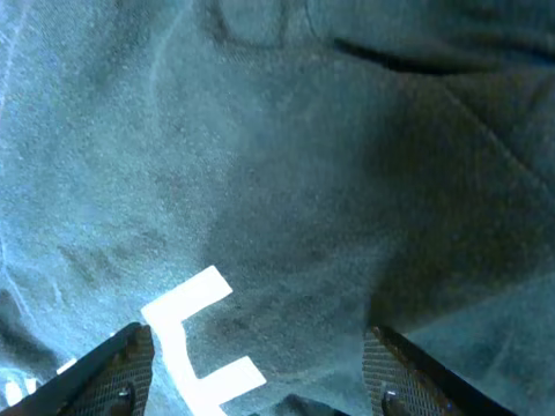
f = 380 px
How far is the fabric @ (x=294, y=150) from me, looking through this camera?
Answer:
108 mm
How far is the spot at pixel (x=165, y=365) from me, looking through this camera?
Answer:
141 mm
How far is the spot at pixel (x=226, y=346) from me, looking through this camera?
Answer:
129 mm
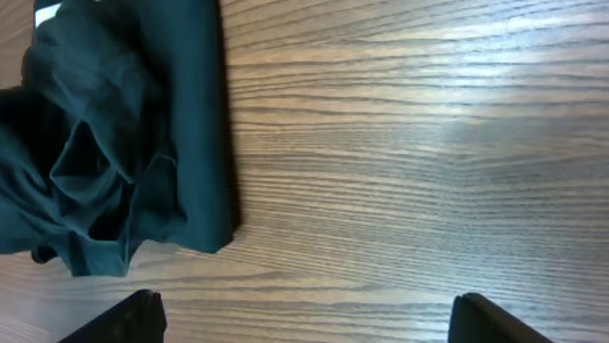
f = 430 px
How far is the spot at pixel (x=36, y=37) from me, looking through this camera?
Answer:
318 mm
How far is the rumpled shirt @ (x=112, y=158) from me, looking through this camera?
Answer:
287 mm
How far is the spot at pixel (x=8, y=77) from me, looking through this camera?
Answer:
441 mm
